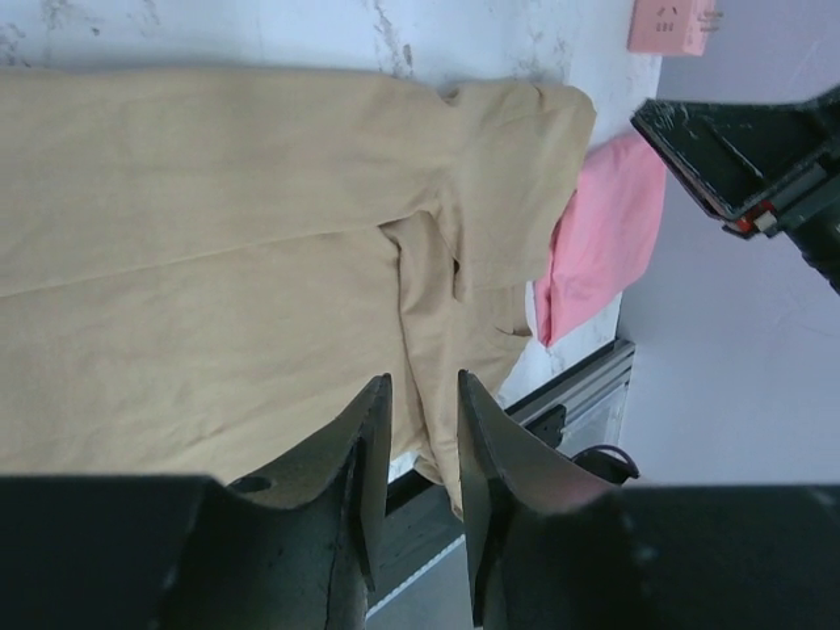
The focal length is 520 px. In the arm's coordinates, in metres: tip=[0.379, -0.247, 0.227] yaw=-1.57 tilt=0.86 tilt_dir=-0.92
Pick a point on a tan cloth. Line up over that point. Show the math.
Tan cloth: pixel (208, 288)
Going straight down, the gripper lands at: (171, 244)
Error right in the image ~ 0.018 m
Error up in the image ~ -0.032 m
Image right, in the arm's axes = (cos(yaw), sin(yaw)) = (cos(-1.57), sin(-1.57)) = (0.001, -1.000)
Image up, in the arm's axes = (-sin(yaw), cos(yaw)) = (1.000, 0.001)
Move = error right * image right + error up * image up = 0.018 * (0.001, -1.000) + (-0.032) * (1.000, 0.001) = (-0.032, -0.018) m
Target = tip + move = (0.379, -0.247) + (-0.032, -0.018) = (0.347, -0.265) m
Length of the move = sqrt((-0.032)**2 + (-0.018)**2) = 0.037 m
Lined up before moving (within 0.02 m)? 0.037 >= 0.02, so no
